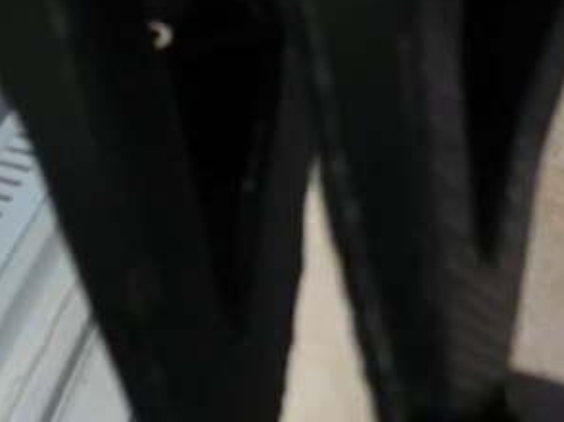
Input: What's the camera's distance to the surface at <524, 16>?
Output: Depth: 10.3 cm.
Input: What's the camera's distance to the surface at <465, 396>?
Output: Depth: 7.9 cm.
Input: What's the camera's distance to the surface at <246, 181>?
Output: Depth: 10.7 cm.
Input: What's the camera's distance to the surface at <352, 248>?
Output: Depth: 7.4 cm.
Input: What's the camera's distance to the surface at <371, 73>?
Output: Depth: 7.2 cm.
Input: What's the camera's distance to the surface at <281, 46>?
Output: Depth: 12.1 cm.
